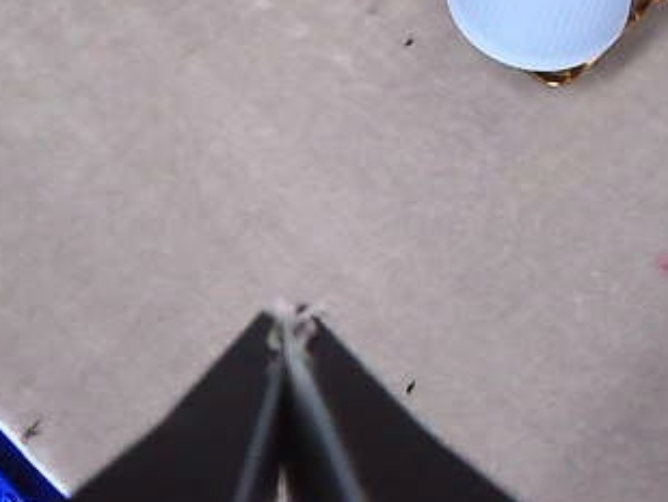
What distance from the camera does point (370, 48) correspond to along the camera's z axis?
0.47 metres

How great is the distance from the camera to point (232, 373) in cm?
10.9

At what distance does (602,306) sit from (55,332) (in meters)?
0.24

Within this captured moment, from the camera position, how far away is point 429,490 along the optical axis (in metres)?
0.09

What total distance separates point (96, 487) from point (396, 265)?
0.37 metres

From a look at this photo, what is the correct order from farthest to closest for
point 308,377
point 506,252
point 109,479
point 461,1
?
point 506,252 > point 461,1 > point 308,377 > point 109,479

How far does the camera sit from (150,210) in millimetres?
442

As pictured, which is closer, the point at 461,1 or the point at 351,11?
the point at 461,1

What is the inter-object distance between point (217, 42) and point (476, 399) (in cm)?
20.5

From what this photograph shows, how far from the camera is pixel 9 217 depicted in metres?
0.43

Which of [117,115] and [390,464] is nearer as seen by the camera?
[390,464]

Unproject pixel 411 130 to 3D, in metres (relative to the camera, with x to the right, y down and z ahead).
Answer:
(0.037, -0.057, 0.464)

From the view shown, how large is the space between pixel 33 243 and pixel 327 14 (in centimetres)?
17.8

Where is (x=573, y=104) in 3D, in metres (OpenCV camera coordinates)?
(0.117, -0.071, 0.475)

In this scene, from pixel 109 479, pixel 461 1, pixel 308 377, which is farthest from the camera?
pixel 461 1

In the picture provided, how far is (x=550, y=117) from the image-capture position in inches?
18.59

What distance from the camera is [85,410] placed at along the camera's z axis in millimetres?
422

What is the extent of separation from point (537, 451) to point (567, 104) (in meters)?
0.16

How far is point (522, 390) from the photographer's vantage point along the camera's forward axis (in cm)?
44.4

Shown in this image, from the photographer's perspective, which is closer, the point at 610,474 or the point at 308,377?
the point at 308,377

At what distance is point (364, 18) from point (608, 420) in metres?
0.22

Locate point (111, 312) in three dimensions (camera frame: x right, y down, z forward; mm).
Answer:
(-98, 27, 431)

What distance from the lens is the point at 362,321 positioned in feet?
1.45
